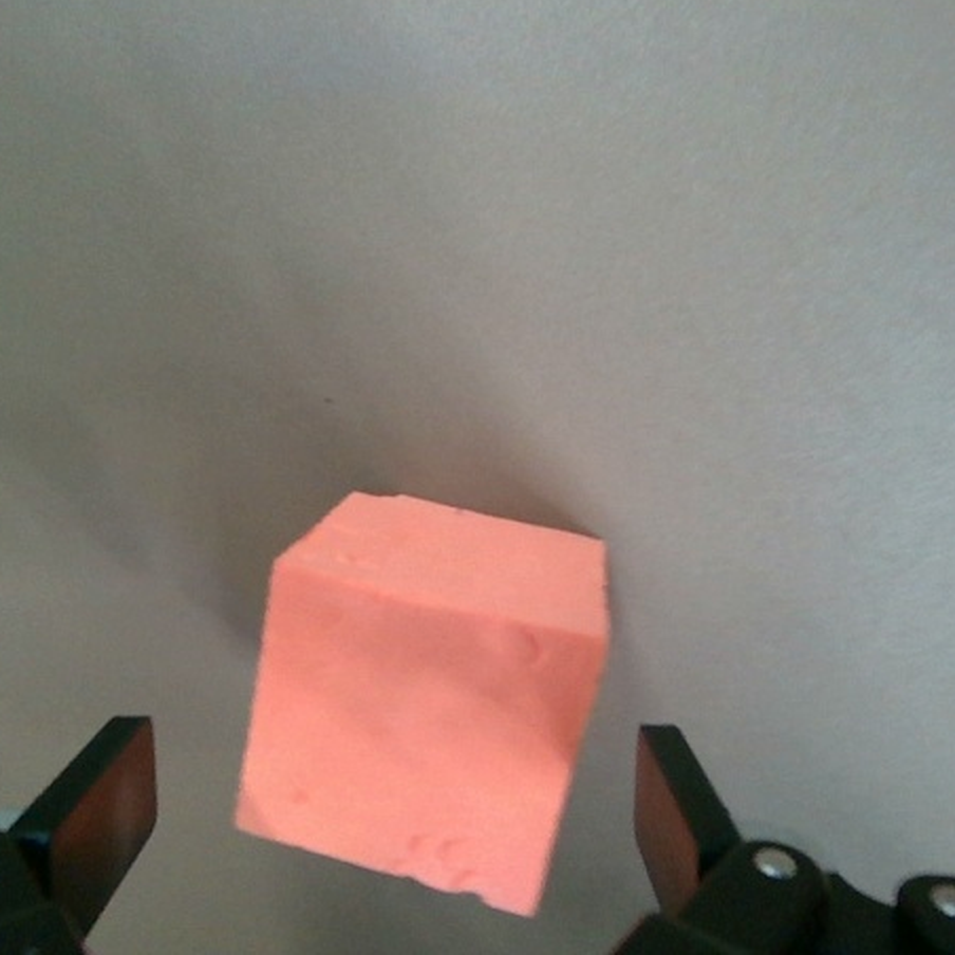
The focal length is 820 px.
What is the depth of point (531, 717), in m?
0.147
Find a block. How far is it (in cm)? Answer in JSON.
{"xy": [434, 649], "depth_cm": 14.7}
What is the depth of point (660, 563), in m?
0.195
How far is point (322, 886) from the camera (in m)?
0.232
